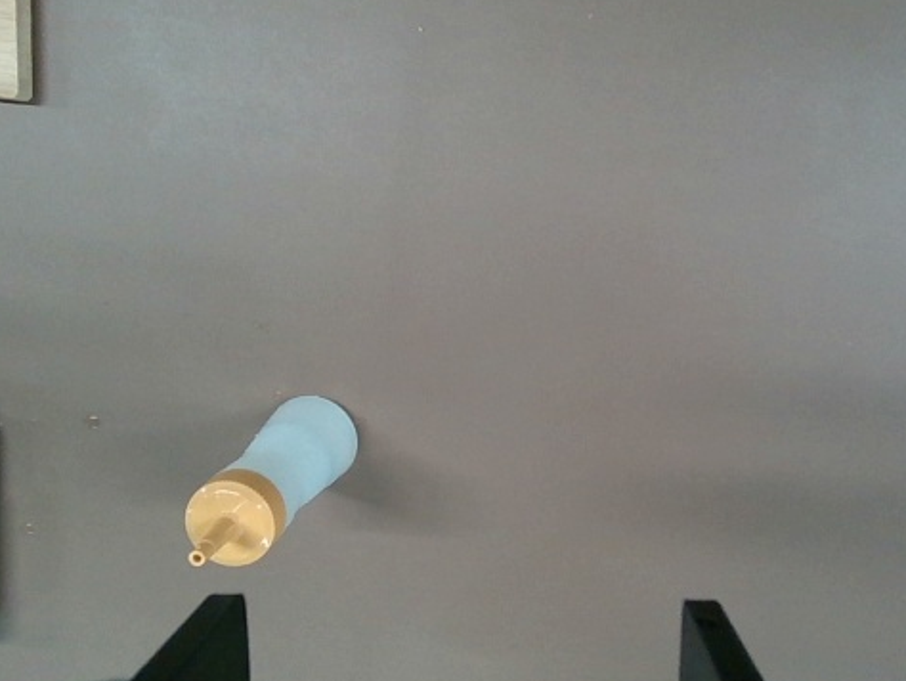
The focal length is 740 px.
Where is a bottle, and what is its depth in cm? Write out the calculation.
Pixel: (304, 448)
Endpoints: (239, 459), (295, 513)
Size in pixels = sqrt((295 - 239)**2 + (513 - 459)**2) = 78 px
Physical size ~ 4.8 cm
Distance from the camera = focal length * physical size / size in pixels = 740 * 4.8 / 78 = 45.5 cm
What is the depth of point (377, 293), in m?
0.55
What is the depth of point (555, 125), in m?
0.52
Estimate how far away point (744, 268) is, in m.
0.54
